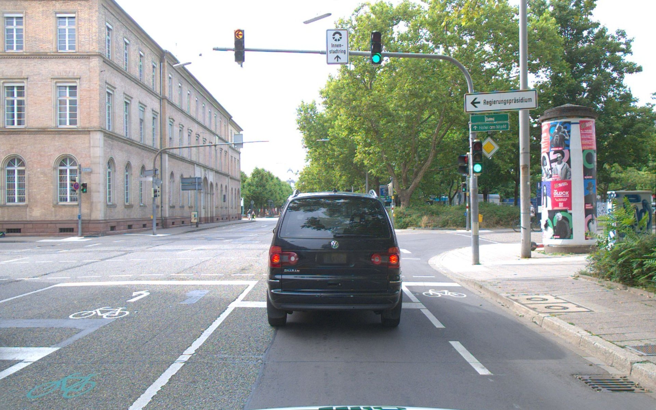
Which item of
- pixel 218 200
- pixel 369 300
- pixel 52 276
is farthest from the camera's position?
pixel 218 200

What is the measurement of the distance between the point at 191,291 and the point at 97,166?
2477 centimetres

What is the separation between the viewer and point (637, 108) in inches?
1392

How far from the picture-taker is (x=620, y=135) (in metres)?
35.5

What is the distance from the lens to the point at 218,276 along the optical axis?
12387 millimetres

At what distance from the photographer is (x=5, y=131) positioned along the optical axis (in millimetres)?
31894

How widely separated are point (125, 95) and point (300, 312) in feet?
111

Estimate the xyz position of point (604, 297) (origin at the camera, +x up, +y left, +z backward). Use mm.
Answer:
(-1428, -4257, -8654)

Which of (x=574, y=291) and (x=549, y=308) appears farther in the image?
(x=574, y=291)

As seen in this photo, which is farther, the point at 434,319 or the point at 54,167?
the point at 54,167

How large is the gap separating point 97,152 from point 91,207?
3099mm

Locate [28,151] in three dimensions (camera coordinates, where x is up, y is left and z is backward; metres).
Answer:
(2.77, 17.69, -32.01)

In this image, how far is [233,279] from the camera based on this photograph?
11.8 meters

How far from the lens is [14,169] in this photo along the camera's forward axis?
3220 centimetres

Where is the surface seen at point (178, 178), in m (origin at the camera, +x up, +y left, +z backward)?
(1.93, 13.59, -48.34)

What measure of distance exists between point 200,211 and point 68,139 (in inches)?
1014

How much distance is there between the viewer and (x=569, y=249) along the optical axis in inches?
632

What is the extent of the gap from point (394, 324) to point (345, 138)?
47.0 m

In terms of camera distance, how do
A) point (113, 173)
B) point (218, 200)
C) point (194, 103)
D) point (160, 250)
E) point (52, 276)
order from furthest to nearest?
point (218, 200) → point (194, 103) → point (113, 173) → point (160, 250) → point (52, 276)

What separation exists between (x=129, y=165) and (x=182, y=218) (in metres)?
12.5

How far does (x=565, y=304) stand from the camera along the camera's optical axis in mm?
8233

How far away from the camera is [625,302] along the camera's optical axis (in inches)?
324

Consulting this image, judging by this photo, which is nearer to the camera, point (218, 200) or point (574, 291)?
point (574, 291)
